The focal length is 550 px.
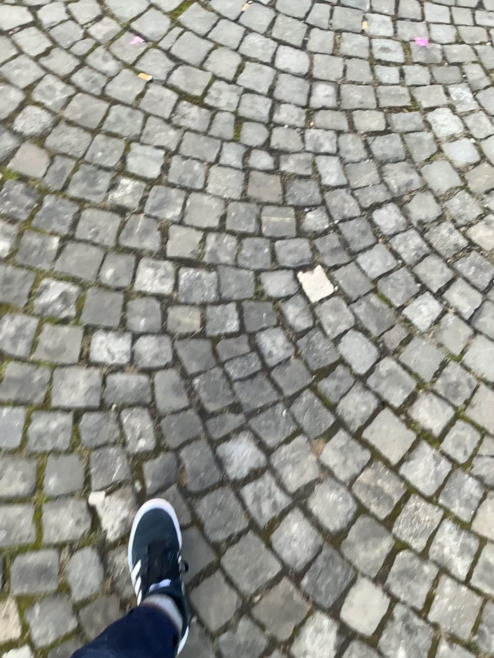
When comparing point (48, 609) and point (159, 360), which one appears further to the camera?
point (159, 360)

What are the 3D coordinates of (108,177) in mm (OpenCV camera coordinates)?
(-350, -369, 1384)

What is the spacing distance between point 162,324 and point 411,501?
0.70 metres

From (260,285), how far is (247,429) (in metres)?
0.35

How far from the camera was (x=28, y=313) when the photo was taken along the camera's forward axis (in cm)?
123

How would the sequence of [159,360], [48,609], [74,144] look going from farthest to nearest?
[74,144] > [159,360] > [48,609]

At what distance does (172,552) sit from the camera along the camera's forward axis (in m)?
1.04

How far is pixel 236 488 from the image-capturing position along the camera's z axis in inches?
46.5

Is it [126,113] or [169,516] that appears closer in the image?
[169,516]

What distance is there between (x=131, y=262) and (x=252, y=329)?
332 mm

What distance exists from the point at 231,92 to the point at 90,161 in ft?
1.48

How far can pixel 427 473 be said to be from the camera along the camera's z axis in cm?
125

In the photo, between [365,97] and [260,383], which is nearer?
[260,383]

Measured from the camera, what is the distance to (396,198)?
1.51m

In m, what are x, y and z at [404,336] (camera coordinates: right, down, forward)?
(0.39, 0.04, 1.36)

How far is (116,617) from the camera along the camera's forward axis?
1.07 metres

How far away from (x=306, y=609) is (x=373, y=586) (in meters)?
0.15

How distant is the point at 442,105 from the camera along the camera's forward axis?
1.63 m

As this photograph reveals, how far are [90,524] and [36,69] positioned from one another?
1.17m

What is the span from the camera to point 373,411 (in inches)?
50.5

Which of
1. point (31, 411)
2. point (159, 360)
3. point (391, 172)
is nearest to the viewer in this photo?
point (31, 411)

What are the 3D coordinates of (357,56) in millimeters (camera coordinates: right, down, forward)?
(334, -798, 1635)

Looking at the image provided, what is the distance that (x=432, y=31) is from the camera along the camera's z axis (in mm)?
1704
